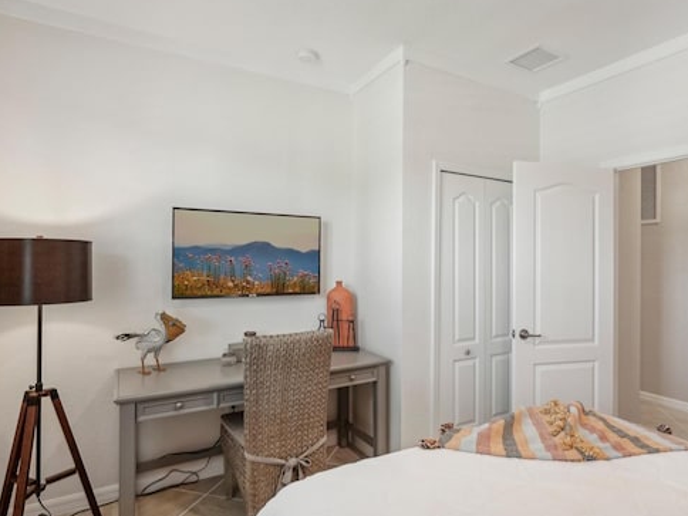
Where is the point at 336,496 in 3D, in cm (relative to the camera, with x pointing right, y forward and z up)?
(-2, 121, -69)

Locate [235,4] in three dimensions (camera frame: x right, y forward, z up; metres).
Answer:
(-0.59, 2.40, 1.41)

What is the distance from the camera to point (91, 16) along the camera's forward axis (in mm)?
2571

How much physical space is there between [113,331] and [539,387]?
2.76 metres

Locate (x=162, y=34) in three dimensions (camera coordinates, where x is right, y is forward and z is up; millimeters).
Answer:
(-1121, 2740, 1397)

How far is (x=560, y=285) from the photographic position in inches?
111

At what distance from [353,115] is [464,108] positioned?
896 millimetres

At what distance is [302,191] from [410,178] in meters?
0.86

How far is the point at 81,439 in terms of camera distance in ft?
8.44

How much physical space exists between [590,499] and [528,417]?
1.93 feet

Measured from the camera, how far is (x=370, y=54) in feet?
9.38

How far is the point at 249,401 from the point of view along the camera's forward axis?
2.08m

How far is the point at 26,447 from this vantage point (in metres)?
2.05

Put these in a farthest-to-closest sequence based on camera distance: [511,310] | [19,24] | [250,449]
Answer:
1. [511,310]
2. [19,24]
3. [250,449]

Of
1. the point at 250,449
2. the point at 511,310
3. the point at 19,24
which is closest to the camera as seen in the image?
the point at 250,449

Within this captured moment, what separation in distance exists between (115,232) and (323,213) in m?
1.38

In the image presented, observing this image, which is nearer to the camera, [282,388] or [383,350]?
[282,388]

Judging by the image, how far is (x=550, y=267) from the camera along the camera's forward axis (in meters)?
2.81

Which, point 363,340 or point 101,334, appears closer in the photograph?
point 101,334

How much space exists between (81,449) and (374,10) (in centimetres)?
304

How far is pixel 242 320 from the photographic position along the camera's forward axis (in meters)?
2.99

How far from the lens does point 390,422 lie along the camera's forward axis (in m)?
2.88
